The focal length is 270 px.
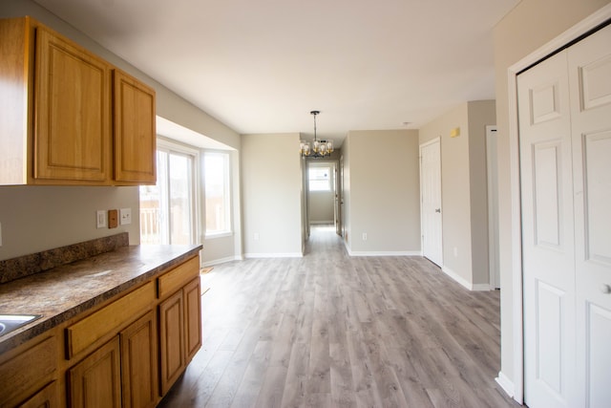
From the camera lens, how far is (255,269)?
4.62 metres

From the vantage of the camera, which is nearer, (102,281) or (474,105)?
(102,281)

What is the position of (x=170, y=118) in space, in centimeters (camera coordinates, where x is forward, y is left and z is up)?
(302, 149, 94)

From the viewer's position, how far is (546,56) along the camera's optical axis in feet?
4.76

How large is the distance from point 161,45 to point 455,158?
12.3 ft

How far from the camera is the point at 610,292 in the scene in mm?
1157

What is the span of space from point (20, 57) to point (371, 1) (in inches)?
70.1

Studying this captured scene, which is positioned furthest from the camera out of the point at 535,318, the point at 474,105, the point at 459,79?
the point at 474,105

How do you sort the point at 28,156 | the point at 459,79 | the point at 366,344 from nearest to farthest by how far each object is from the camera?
1. the point at 28,156
2. the point at 366,344
3. the point at 459,79

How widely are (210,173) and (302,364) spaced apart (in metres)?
3.86

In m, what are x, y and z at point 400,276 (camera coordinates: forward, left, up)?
(4.12, -1.42, -1.09)

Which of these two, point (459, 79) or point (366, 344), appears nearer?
point (366, 344)

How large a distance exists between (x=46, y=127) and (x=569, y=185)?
247 centimetres

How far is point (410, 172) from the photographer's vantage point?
5281 mm

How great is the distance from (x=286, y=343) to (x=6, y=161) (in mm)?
2146

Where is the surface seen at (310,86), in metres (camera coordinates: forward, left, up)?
(2.98, -0.06, 1.28)

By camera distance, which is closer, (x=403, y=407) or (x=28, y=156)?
(x=28, y=156)

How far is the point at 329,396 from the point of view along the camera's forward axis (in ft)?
5.75

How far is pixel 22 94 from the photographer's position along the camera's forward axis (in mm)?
1167

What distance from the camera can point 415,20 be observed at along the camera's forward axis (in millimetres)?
1839

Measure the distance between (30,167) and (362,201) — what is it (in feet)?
15.6

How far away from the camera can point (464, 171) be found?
3.67 metres

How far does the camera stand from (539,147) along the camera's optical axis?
151cm
